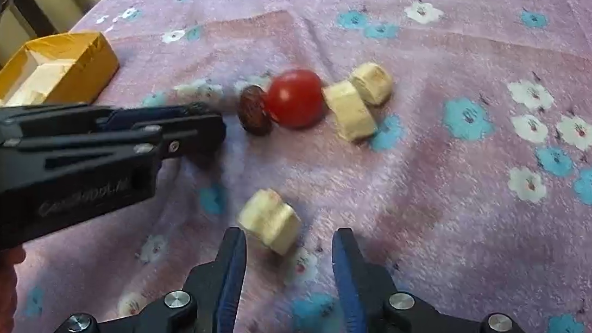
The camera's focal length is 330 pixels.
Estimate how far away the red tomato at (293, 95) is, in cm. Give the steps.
True size ≈ 2.9 cm
Opposite edges: (289, 71), (299, 128)
Size in pixels = √((299 - 289)² + (128 - 71)²) = 58 px
Distance from the camera = focal length × true size / size in pixels = 330 × 2.9 / 58 = 16.5 cm
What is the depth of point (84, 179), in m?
0.09
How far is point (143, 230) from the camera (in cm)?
16.7
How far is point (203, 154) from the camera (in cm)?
18.3
